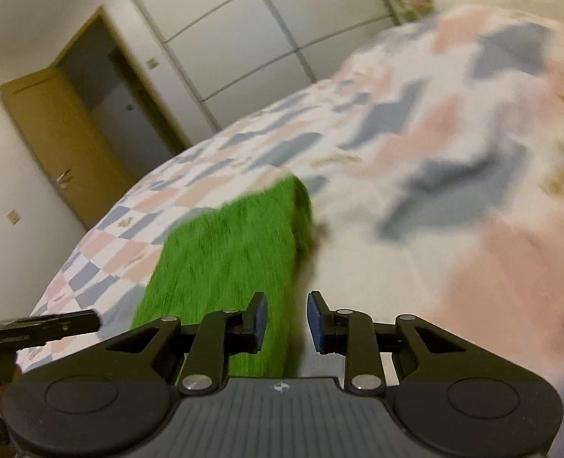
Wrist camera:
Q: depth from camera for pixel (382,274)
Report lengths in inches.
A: 7.8 in
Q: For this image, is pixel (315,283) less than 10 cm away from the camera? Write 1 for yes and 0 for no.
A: 0
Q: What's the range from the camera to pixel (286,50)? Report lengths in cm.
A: 190.1 cm
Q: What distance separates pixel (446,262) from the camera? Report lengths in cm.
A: 17.6 cm
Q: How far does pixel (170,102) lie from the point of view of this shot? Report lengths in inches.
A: 84.1 in
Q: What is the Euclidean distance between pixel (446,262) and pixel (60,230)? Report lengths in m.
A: 2.454 m
